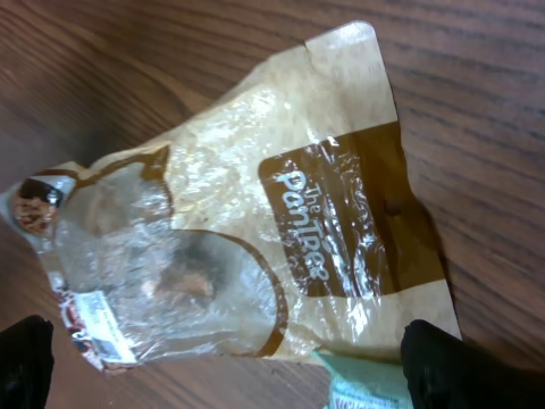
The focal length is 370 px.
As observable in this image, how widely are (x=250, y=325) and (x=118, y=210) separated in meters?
0.092

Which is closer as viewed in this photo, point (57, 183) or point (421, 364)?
point (421, 364)

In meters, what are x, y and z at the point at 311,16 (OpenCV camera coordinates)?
(0.017, -0.083, 0.164)

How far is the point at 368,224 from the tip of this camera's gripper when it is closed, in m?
0.085

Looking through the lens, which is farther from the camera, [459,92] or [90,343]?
[90,343]

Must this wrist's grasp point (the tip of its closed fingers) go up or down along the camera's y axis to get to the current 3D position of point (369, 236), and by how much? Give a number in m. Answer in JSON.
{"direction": "up", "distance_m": 0.021}

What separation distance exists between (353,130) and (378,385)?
0.108 m

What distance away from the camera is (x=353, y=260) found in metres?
0.165

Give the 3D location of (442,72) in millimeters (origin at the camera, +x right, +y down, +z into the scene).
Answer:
(65, -51, 149)

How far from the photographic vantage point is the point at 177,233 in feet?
0.599

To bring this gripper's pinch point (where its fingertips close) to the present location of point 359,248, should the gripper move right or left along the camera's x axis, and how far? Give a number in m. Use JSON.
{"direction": "right", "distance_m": 0.046}

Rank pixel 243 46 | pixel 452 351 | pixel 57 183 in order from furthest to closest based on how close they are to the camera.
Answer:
pixel 57 183, pixel 243 46, pixel 452 351

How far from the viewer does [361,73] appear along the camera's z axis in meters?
0.157

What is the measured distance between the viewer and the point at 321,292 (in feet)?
0.573

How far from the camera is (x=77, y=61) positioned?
0.734ft

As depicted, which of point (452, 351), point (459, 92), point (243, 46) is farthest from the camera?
point (243, 46)

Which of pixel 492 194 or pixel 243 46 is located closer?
pixel 492 194

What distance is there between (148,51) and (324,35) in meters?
0.102

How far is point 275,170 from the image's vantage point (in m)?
0.168

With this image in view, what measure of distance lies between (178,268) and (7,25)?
224 mm

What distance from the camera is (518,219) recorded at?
0.484 feet

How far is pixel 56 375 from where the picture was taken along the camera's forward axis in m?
0.299

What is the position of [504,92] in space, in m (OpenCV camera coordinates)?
(0.084, -0.041, 0.142)

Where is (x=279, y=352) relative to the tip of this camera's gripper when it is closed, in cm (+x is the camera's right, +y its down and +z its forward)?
(1.3, 4.1, 9.4)

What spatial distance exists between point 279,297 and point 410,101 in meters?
0.105

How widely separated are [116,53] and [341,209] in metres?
0.161

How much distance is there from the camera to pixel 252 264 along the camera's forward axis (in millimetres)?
182
